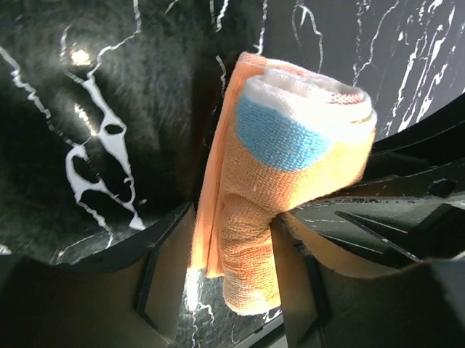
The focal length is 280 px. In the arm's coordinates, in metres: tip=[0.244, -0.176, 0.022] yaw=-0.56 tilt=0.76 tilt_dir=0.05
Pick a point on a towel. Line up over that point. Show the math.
Towel: at (294, 135)
Going straight down, the gripper lands at: (229, 213)
Offset right in the picture ~ 0.003 m
Offset up in the picture ~ 0.052 m
Picture right, in the arm's axes = (cos(yaw), sin(yaw)) = (cos(-0.56), sin(-0.56)) = (0.847, -0.531)
Picture up, in the arm's axes = (-sin(yaw), cos(yaw)) = (0.531, 0.847)
Move = offset right * picture right + offset up * picture up = 0.003 * (0.847, -0.531) + 0.052 * (0.531, 0.847) = (0.030, 0.042) m
Goal = tip + move = (0.244, -0.176) + (0.030, 0.042) = (0.274, -0.134) m
Distance to move = sqrt(0.030**2 + 0.042**2) = 0.052 m
Already lined up (within 0.02 m)? 0.052 >= 0.02, so no
